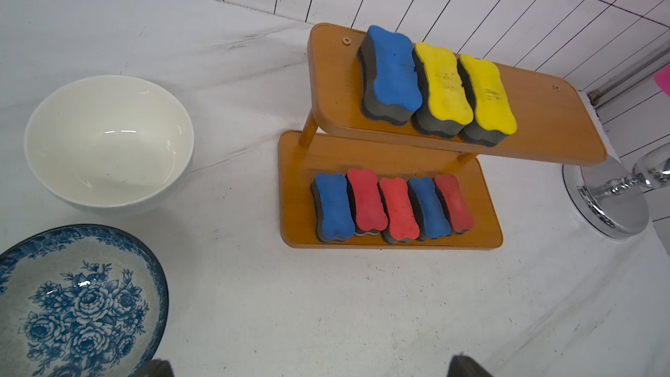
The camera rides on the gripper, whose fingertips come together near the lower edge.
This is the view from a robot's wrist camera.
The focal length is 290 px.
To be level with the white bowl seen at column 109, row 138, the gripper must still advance 0.219 m.
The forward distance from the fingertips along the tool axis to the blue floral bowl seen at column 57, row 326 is 0.095 m.
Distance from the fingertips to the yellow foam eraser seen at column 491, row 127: 0.210 m.
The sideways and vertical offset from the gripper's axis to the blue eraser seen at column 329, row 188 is 0.030 m right and 0.039 m down.
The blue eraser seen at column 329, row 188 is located 0.229 m from the end effector's fingertips.
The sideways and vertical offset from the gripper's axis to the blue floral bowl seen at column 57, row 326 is 0.185 m left and 0.088 m down.
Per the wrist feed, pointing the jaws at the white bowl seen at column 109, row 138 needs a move up.
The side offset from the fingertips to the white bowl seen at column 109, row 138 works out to 0.188 m left.
